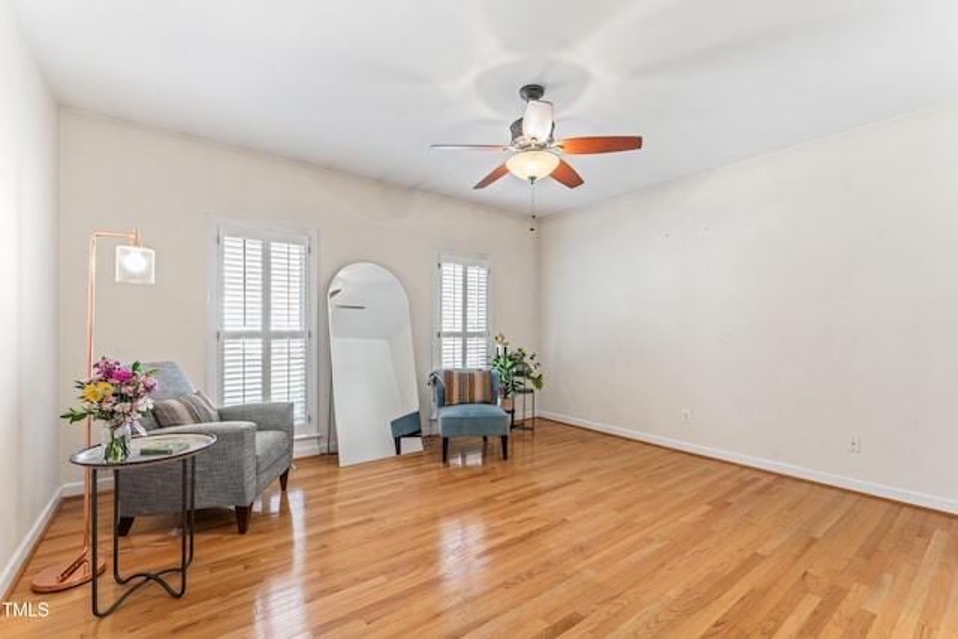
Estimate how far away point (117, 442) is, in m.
1.90
